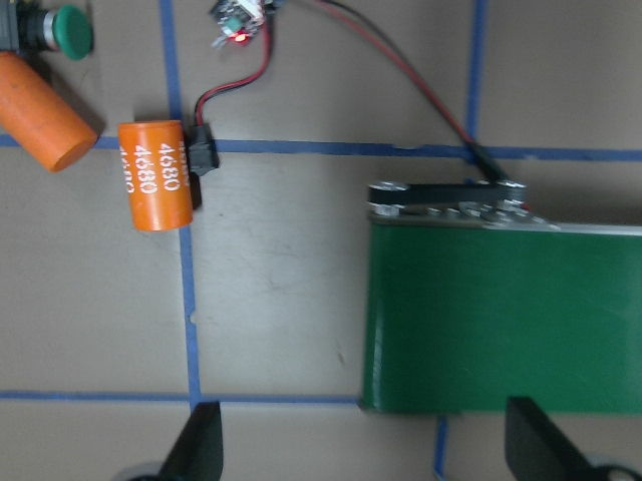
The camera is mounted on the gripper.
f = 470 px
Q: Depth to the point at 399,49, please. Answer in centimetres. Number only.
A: 36.3
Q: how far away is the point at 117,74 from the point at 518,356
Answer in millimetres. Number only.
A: 383
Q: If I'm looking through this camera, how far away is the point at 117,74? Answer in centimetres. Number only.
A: 36.7
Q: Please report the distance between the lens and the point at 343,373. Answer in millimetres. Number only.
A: 443
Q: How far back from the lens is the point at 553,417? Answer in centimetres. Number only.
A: 46.6
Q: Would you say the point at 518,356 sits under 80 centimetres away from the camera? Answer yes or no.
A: Yes.
